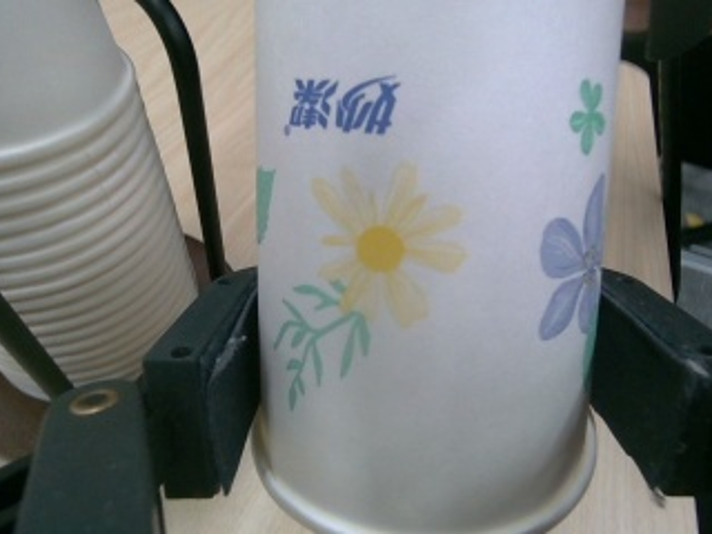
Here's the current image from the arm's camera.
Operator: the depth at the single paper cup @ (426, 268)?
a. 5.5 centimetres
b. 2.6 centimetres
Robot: a. 5.5 centimetres
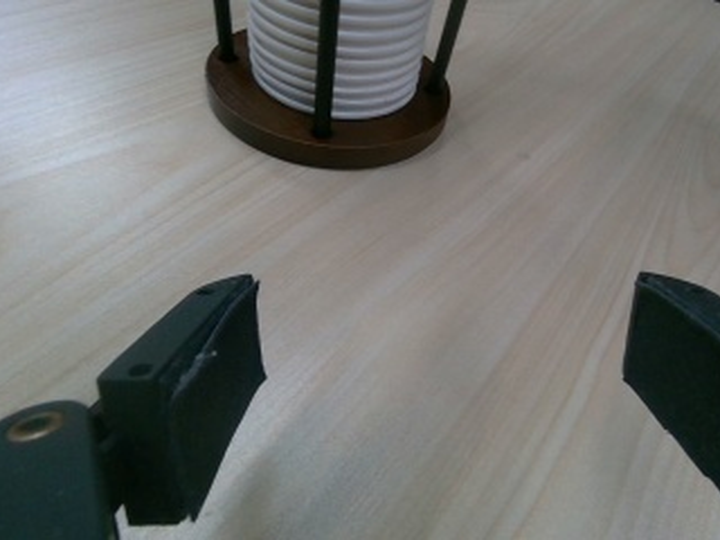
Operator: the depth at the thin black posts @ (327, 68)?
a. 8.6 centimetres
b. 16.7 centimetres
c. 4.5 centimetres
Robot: b. 16.7 centimetres
